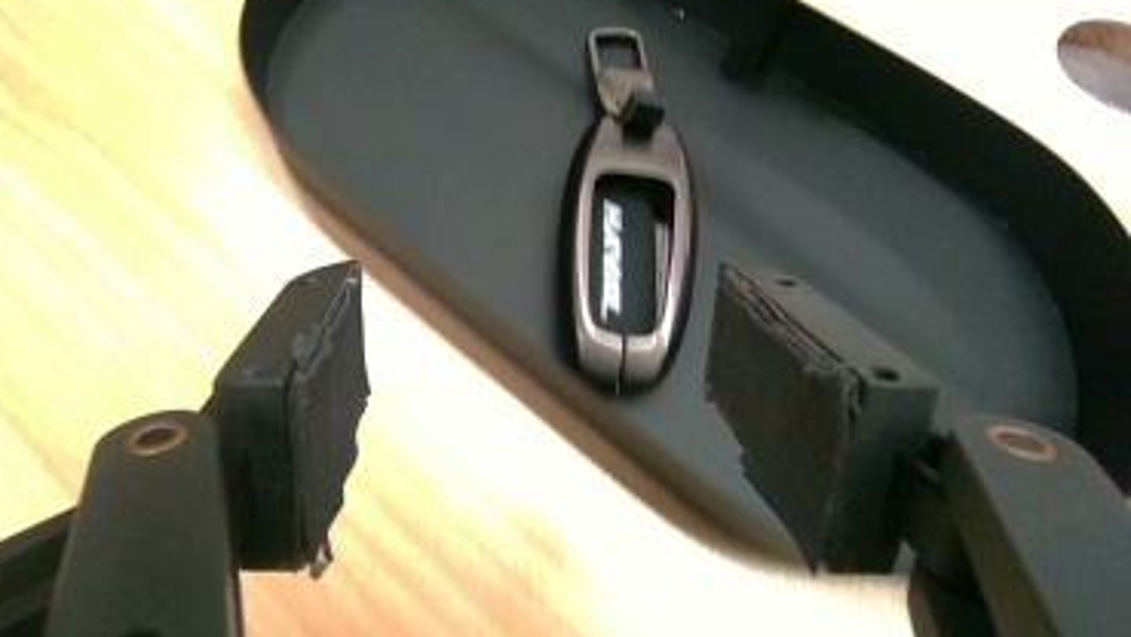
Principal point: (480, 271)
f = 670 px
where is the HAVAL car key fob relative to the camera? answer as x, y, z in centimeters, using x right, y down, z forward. (4.5, -1.8, 20.6)
